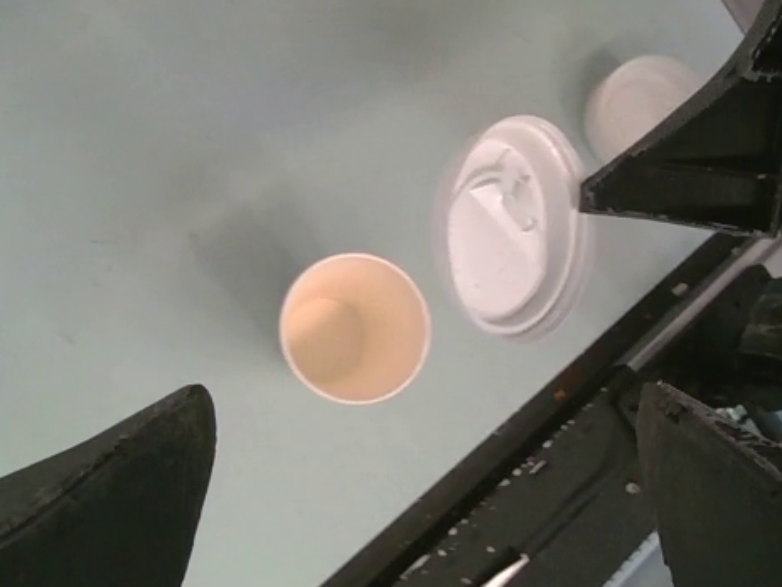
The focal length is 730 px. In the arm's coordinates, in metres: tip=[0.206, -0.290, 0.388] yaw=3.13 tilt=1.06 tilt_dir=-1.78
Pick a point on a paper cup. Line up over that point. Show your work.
Paper cup: pixel (356, 309)
Spot straight below the gripper: (256, 415)
Gap right in the picture ≈ 0.067 m
Gap up in the picture ≈ 0.076 m
Picture right, in the arm's axes = (cos(yaw), sin(yaw)) = (cos(3.13), sin(3.13)) = (-1.000, 0.012)
Picture up, in the arm's axes = (-sin(yaw), cos(yaw)) = (-0.012, -1.000)
Move = gap right × picture right + gap up × picture up = 0.067 × (-1.000, 0.012) + 0.076 × (-0.012, -1.000) = (-0.068, -0.075) m
New position = tip + move = (0.206, -0.290) + (-0.068, -0.075) = (0.138, -0.365) m
Length of the move = √((-0.068)² + (-0.075)²) = 0.101 m
Lined up before moving (within 0.02 m)? 0.101 ≥ 0.02, so no
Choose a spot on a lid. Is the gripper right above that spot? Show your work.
Lid: pixel (514, 230)
Spot straight below the gripper: (256, 415)
Gap right in the picture ≈ 0.082 m
Gap up in the picture ≈ 0.076 m
Picture right, in the arm's axes = (cos(yaw), sin(yaw)) = (cos(3.13), sin(3.13)) = (-1.000, 0.012)
Picture up, in the arm's axes = (-sin(yaw), cos(yaw)) = (-0.012, -1.000)
Move = gap right × picture right + gap up × picture up = 0.082 × (-1.000, 0.012) + 0.076 × (-0.012, -1.000) = (-0.083, -0.075) m
New position = tip + move = (0.206, -0.290) + (-0.083, -0.075) = (0.123, -0.365) m
Length of the move = √((-0.083)² + (-0.075)²) = 0.112 m
Lined up (within 0.02 m)? 0.112 ≥ 0.02, so no
